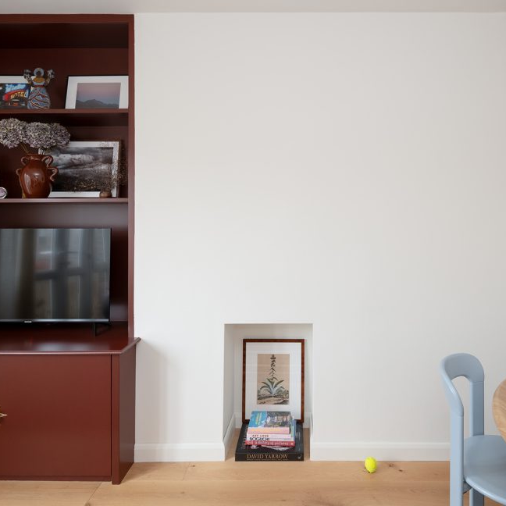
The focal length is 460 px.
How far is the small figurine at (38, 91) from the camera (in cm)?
267.0
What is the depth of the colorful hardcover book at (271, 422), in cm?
275.8
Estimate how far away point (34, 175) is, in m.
2.643
